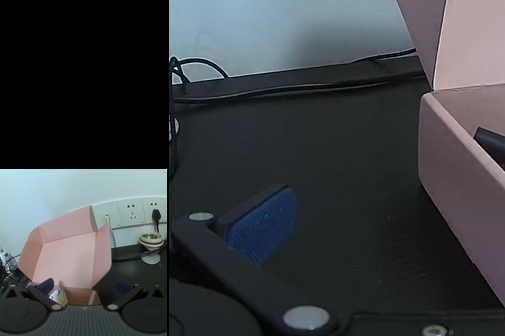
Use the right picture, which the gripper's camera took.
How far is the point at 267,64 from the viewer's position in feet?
1.361

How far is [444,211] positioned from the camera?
225 mm

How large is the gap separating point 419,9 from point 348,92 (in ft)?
0.490

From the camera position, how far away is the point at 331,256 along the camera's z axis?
0.700ft

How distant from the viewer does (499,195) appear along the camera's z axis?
16.4 cm

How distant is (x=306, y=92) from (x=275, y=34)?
77 millimetres

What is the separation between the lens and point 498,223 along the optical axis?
17.0cm

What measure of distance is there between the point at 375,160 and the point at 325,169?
34mm

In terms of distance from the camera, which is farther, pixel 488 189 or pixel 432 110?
pixel 432 110

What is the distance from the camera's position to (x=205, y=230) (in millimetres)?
98

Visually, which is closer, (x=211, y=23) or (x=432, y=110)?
(x=432, y=110)

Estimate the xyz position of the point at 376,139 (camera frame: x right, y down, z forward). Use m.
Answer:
(0.028, -0.020, 0.305)

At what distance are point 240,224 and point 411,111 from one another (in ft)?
0.817

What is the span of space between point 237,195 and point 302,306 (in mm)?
189

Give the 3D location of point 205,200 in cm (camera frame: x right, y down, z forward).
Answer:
(-7.7, 2.1, 24.9)

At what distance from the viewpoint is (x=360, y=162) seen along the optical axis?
28.2 centimetres

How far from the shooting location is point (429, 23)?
215 millimetres

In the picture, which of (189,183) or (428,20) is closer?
(428,20)

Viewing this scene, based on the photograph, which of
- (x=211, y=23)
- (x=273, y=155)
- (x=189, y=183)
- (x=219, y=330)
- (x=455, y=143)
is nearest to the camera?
(x=219, y=330)

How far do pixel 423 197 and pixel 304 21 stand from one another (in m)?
0.233

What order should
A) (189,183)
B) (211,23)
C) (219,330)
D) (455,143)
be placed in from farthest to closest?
(211,23), (189,183), (455,143), (219,330)

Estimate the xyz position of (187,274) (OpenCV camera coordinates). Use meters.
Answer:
(-0.035, 0.026, 0.097)

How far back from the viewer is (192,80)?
0.387 meters
